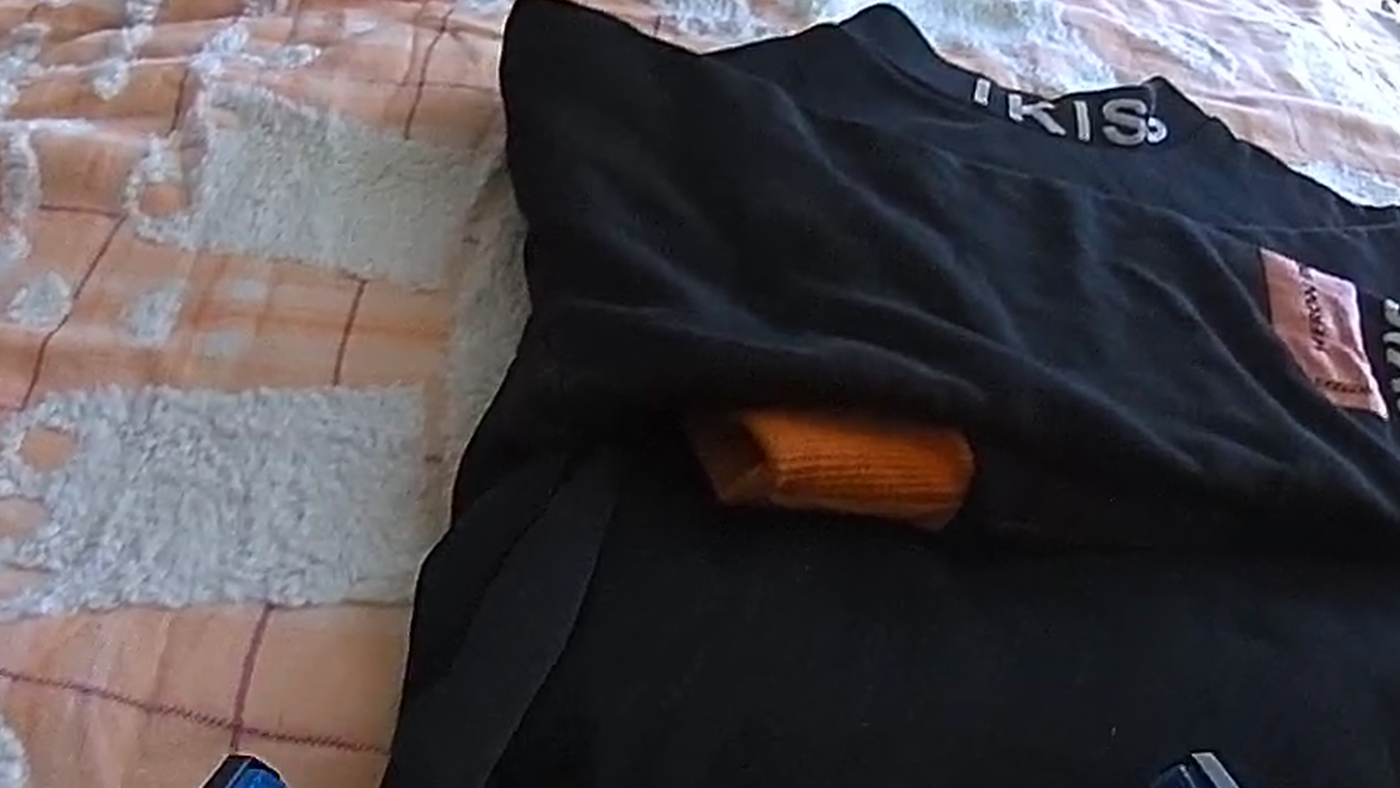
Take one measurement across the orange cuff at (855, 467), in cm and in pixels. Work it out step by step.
Real size ≈ 5.8 cm
Edge pixels: (694, 448), (970, 482)
Size in pixels = √((970 − 694)² + (482 − 448)²) = 278 px
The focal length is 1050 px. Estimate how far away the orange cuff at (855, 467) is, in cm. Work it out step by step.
Depth = focal length × real size / size in pixels = 1050 × 5.8 / 278 = 21.9 cm
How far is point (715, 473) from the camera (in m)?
0.210
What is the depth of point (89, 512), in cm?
20.0
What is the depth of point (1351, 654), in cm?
20.8
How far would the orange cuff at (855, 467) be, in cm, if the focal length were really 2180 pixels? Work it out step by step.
Depth = focal length × real size / size in pixels = 2180 × 5.8 / 278 = 45.5 cm
